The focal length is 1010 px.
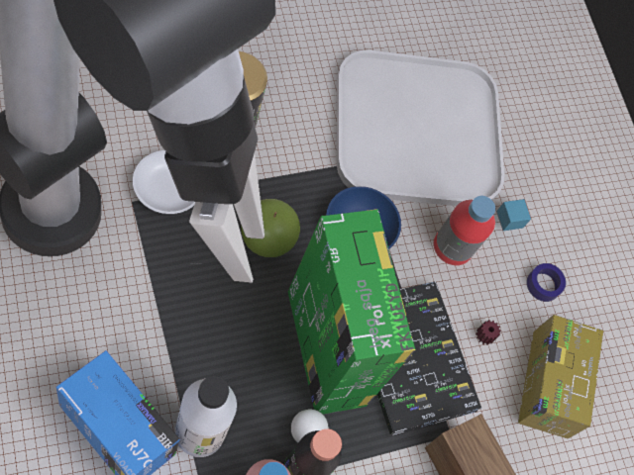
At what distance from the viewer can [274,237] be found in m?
1.211

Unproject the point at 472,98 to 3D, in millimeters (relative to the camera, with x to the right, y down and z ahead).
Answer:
(219, -196, 1419)

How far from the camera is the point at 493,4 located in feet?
4.931

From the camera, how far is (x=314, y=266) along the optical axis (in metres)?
1.105

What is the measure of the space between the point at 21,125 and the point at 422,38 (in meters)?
0.669

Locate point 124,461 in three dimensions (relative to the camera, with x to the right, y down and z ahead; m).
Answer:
(-0.201, 0.234, 1.053)

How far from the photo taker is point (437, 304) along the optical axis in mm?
1263

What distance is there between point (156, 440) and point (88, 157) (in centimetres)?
31.0

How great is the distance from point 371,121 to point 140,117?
1.017 feet

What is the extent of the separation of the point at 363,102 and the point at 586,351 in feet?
1.474

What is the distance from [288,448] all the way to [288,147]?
40.1 centimetres

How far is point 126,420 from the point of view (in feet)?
3.514

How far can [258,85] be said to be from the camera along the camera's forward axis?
4.059 ft

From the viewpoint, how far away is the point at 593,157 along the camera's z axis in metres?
1.422

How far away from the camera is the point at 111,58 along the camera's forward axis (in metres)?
0.593

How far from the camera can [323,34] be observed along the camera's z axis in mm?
1423

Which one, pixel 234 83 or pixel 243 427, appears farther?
pixel 243 427

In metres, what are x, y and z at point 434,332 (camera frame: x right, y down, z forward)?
(0.145, 0.118, 1.246)

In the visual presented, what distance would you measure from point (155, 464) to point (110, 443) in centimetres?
6.1
